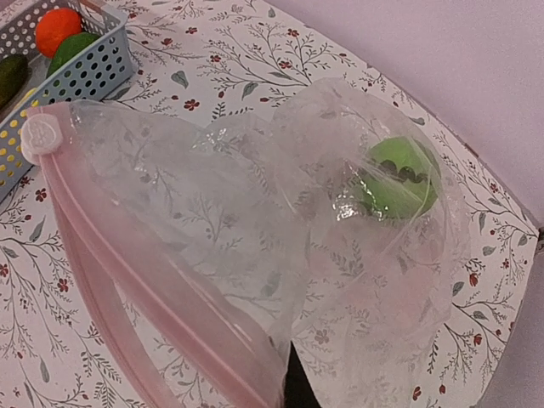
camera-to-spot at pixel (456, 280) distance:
27.8 centimetres
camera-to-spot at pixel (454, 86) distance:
32.2 centimetres
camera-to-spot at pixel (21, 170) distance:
23.7 centimetres
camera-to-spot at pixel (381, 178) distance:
29.9 centimetres
